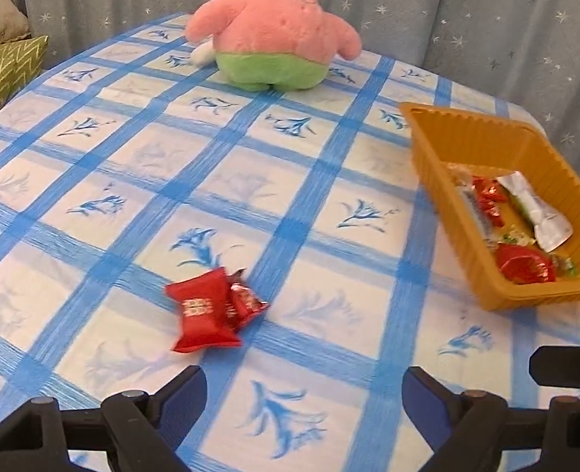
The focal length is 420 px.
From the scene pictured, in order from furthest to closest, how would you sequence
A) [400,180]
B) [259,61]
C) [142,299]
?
[259,61]
[400,180]
[142,299]

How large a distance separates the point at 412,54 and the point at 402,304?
23.86 inches

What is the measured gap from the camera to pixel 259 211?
0.395 m

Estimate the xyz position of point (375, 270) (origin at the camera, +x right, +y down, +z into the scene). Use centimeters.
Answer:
(7.4, 3.0, 36.0)

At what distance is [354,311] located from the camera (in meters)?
0.326

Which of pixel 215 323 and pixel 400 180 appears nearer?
pixel 215 323

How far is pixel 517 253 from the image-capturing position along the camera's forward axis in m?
0.356

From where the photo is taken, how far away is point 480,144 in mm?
488

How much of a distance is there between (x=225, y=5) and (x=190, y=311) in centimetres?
40.0

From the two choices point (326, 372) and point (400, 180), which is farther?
point (400, 180)

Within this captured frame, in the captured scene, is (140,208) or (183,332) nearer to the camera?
(183,332)

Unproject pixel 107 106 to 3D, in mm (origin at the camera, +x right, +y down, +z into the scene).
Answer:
(-243, -177, 503)

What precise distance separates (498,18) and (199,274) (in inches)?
30.58

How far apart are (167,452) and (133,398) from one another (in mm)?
29

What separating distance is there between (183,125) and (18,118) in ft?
0.803

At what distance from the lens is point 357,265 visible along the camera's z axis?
362mm

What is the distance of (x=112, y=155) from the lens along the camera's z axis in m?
0.430

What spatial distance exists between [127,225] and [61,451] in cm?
31.6

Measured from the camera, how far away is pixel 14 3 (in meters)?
0.949

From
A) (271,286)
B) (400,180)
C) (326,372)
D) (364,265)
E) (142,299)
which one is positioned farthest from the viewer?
(400,180)

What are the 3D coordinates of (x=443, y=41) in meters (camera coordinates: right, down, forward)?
(0.318, -0.418, 0.773)

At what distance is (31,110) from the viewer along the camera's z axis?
0.485m

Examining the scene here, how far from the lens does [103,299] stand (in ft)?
0.987
